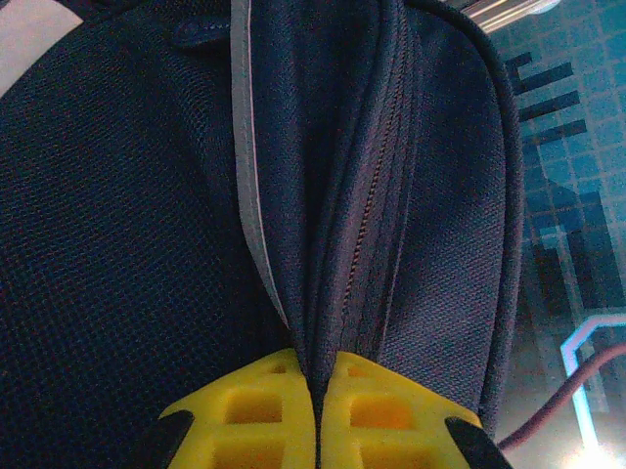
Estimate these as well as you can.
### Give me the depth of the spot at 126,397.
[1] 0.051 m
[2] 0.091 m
[2] 0.091 m

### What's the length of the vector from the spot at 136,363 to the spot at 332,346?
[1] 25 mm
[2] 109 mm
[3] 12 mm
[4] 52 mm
[4] 52 mm

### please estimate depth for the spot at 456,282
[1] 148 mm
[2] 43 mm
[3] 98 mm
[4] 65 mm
[3] 98 mm

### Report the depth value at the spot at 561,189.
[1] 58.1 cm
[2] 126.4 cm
[1] 58.1 cm

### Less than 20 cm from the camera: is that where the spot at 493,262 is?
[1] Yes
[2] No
[1] Yes

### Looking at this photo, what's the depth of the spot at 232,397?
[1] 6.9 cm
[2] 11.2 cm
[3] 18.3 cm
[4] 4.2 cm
[1] 6.9 cm

